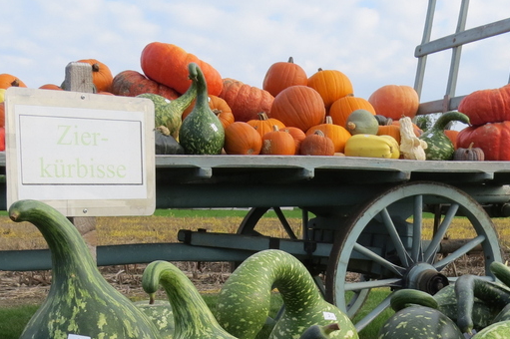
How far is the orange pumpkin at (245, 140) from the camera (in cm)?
408.6
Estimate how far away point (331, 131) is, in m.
4.555
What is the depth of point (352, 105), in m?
5.227
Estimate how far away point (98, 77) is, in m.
4.680
